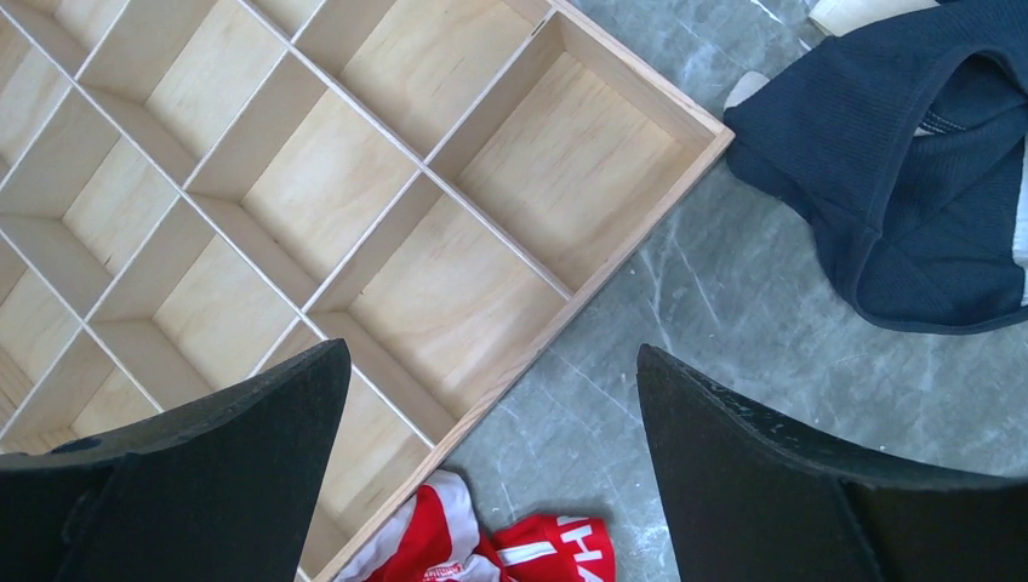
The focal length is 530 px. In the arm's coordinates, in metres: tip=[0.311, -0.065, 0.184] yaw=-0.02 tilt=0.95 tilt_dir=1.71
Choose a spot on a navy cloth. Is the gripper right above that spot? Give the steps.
Navy cloth: at (904, 199)
Spot straight below the gripper: (551, 338)
Gap right in the image ≈ 0.175 m
Gap up in the image ≈ 0.073 m
Image right, in the arm's axes = (cos(yaw), sin(yaw)) = (cos(-0.02), sin(-0.02)) = (1.000, -0.020)
Image up, in the arm's axes = (-sin(yaw), cos(yaw)) = (0.020, 1.000)
Move = gap right × image right + gap up × image up = 0.175 × (1.000, -0.020) + 0.073 × (0.020, 1.000) = (0.176, 0.069) m
New position = tip + move = (0.311, -0.065) + (0.176, 0.069) = (0.487, 0.004) m
Length of the move = √(0.176² + 0.069²) = 0.189 m
Lined up (within 0.02 m)? 0.189 ≥ 0.02, so no
